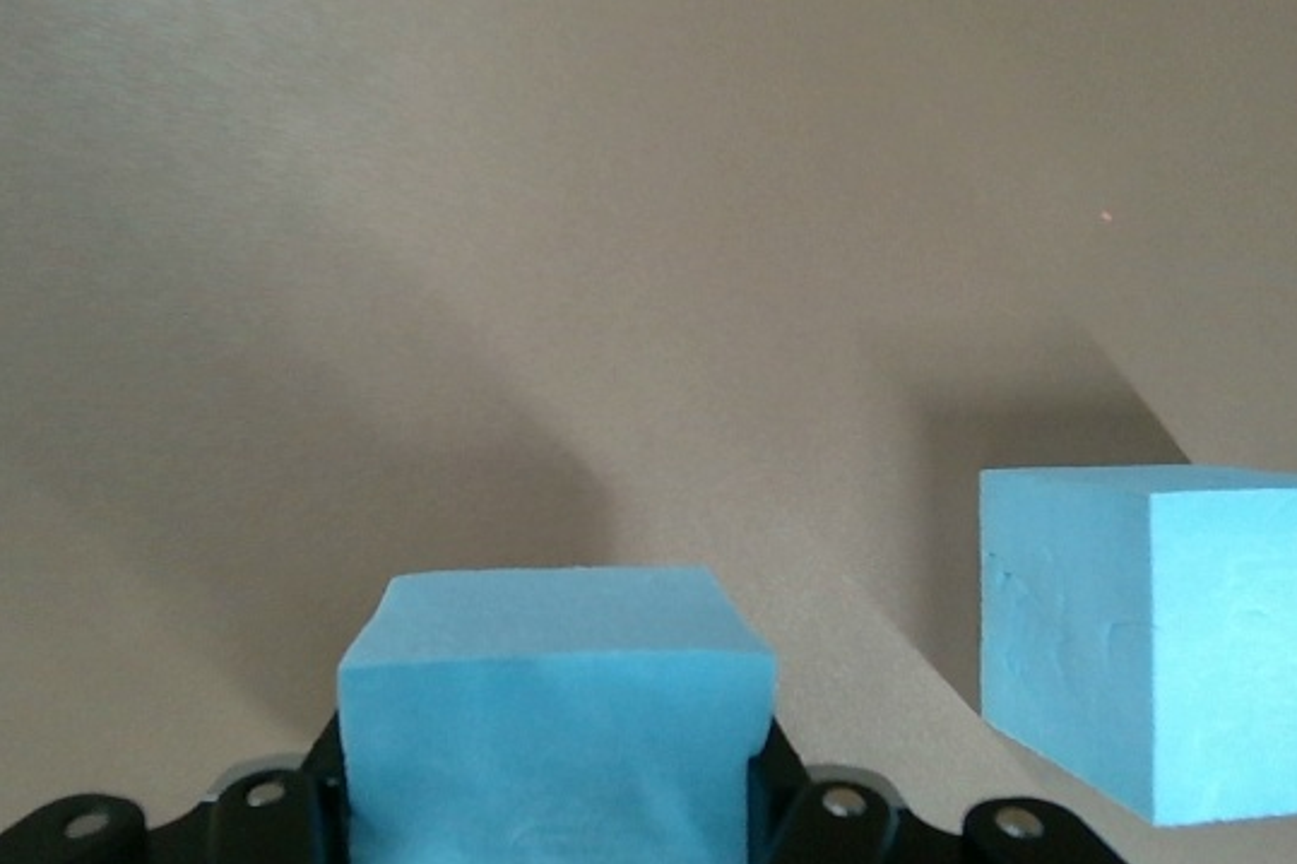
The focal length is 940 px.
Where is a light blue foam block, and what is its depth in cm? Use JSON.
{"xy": [554, 730], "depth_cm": 12.3}
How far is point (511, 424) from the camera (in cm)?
20.9
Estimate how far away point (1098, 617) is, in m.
0.184
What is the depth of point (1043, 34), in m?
0.228
